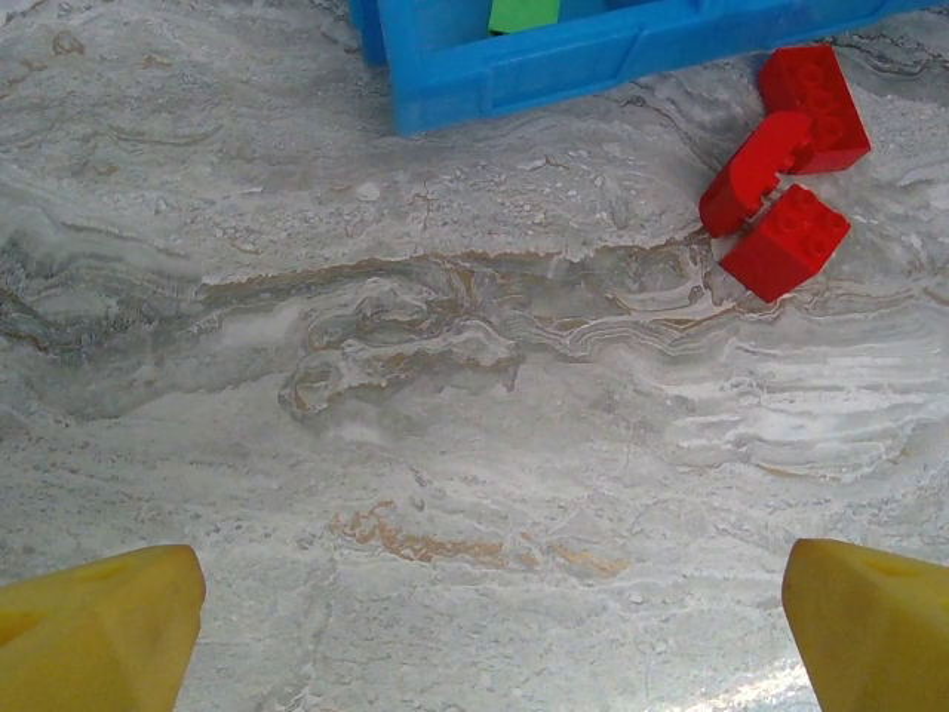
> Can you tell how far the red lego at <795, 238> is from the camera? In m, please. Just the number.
0.251
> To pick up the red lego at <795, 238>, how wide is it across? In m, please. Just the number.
0.032
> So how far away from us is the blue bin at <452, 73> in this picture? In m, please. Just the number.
0.235
